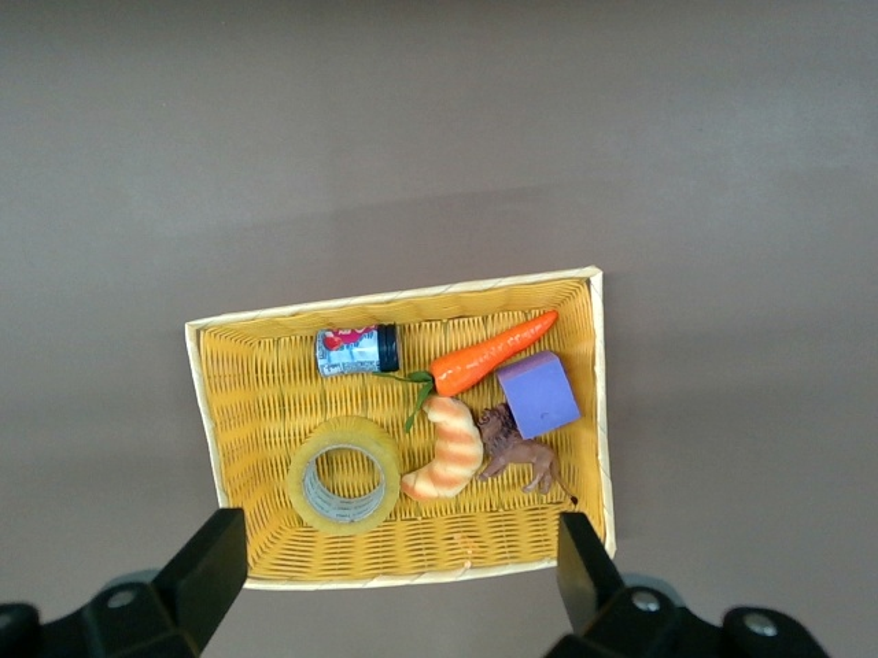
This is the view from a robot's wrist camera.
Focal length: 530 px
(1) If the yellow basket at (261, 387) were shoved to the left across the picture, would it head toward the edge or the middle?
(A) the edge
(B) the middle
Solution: (A)
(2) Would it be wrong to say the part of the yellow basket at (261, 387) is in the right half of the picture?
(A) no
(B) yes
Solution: (B)
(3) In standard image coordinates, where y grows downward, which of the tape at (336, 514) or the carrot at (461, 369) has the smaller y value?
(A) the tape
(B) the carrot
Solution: (B)
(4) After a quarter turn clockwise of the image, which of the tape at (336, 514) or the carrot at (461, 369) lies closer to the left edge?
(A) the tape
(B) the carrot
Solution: (A)
